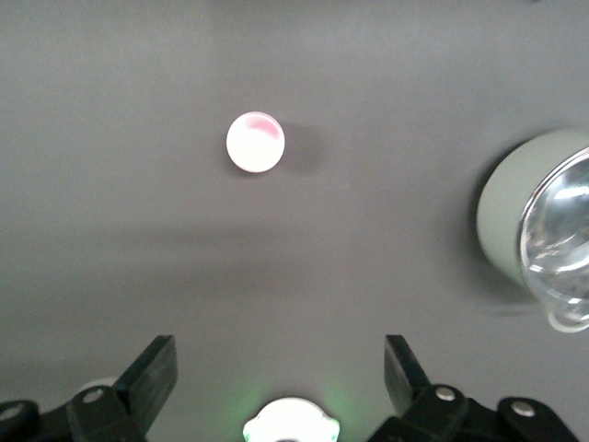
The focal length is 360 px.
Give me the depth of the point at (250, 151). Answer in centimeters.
54.4 centimeters.
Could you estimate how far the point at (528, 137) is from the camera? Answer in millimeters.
Roughly 545 millimeters from the viewpoint.
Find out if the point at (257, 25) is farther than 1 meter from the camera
no
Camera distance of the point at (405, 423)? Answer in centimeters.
It's roughly 8.7 centimeters from the lens.
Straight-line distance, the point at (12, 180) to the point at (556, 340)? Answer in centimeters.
roughly 98.4 centimeters
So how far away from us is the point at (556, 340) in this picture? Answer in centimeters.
About 64.5 centimeters from the camera.
